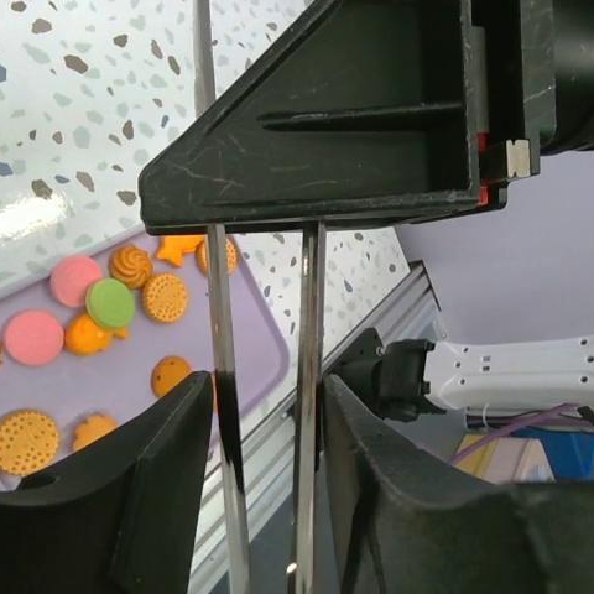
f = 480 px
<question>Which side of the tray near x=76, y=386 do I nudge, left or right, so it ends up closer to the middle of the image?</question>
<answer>left</answer>
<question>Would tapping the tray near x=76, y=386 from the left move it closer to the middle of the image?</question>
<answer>yes</answer>
